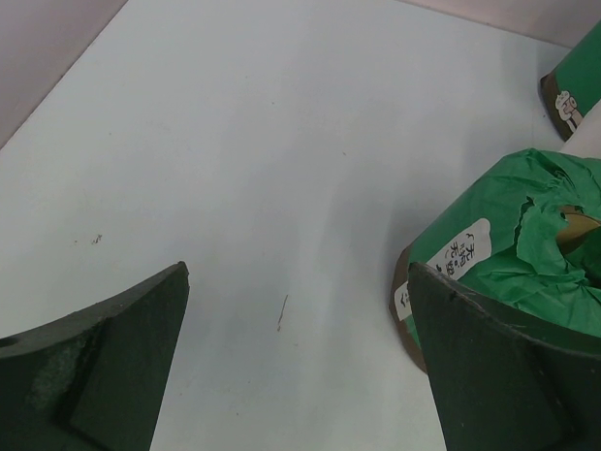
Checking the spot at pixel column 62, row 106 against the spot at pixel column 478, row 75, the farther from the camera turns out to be the spot at pixel column 478, row 75.
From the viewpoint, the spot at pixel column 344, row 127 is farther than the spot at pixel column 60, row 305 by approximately 94 millimetres.
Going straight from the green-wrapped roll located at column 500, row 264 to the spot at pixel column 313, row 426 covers 146 millimetres.
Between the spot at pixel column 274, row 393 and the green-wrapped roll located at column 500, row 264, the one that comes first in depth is the green-wrapped roll located at column 500, row 264.
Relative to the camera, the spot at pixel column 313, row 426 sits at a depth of 225 millimetres.
